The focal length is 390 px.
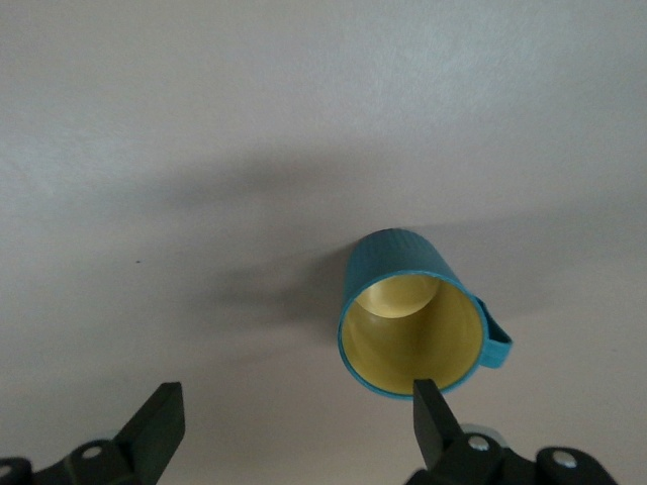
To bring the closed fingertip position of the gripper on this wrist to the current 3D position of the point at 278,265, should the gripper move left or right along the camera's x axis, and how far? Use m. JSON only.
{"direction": "left", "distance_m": 0.027}

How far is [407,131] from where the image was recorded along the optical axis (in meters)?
0.28

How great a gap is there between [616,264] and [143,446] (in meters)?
0.34

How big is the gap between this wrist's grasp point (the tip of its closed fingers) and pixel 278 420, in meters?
0.23

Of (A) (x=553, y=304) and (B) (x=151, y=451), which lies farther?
(A) (x=553, y=304)

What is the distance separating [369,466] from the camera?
372mm

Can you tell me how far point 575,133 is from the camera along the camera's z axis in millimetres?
274

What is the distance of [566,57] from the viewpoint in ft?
0.85

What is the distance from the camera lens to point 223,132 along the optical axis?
0.942ft

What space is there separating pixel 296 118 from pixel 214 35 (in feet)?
0.26

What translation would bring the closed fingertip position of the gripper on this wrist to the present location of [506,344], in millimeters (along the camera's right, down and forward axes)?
(125, 4, 82)

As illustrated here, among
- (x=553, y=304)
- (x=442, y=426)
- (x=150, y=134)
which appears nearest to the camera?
(x=442, y=426)

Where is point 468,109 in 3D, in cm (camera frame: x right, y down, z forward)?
(10.0, -9.4, 27.3)

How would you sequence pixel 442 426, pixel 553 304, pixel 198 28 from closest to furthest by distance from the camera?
pixel 442 426
pixel 198 28
pixel 553 304

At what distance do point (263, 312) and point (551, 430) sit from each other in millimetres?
280

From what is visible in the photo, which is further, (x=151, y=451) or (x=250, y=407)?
(x=250, y=407)

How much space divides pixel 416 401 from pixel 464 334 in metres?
0.12

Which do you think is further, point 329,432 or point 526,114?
point 329,432

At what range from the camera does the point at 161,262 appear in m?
0.32

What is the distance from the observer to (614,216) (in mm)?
290

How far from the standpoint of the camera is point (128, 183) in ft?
0.99

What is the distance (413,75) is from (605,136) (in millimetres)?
142

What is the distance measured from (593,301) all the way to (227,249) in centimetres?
29.7

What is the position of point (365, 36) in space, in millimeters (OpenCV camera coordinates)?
(27, -140, 263)

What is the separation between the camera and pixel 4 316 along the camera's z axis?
34.4 centimetres

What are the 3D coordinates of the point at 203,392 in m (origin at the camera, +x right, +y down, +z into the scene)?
(-0.112, 0.136, 0.357)

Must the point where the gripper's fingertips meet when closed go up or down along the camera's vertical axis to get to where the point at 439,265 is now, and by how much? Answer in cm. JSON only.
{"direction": "up", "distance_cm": 4.6}
